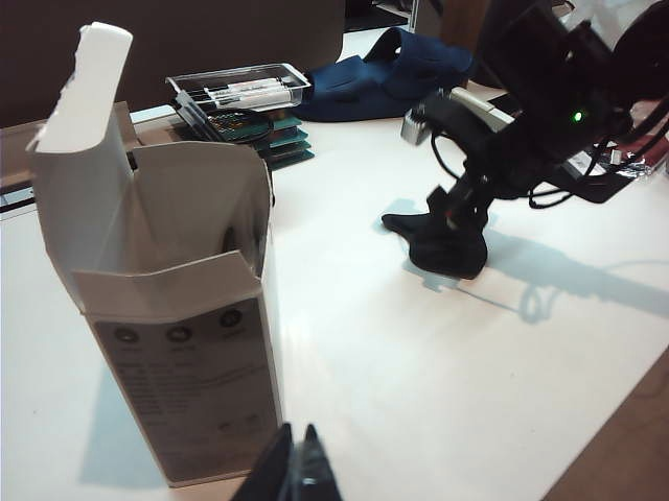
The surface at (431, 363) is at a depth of 0.398 m.
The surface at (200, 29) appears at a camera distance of 0.701 m.
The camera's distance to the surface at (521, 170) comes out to 0.413 m.
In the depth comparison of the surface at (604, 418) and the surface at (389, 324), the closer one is the surface at (604, 418).
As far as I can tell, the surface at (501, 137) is 0.415 m from the camera.
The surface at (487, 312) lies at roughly 0.447 m from the camera.
